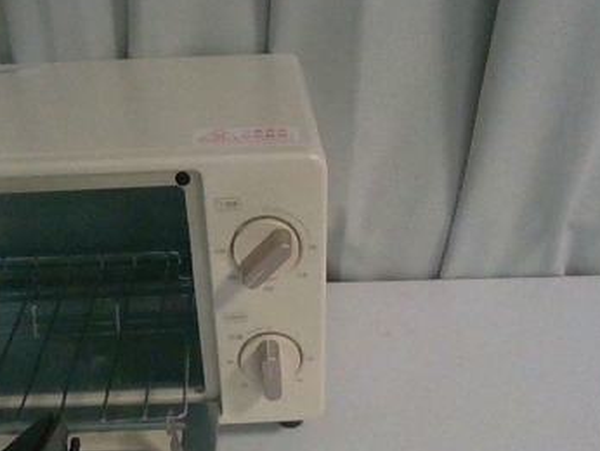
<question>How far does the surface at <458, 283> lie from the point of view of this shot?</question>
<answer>23.4 inches</answer>
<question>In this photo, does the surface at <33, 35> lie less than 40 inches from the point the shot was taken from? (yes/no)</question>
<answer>yes</answer>
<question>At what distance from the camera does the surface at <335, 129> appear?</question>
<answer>20.5 inches</answer>
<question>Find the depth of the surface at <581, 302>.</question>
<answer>22.7 inches</answer>
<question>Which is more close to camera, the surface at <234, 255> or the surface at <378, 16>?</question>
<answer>the surface at <234, 255></answer>
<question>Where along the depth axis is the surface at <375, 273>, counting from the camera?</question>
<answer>23.4 inches</answer>
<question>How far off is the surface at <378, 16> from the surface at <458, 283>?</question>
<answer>9.3 inches</answer>
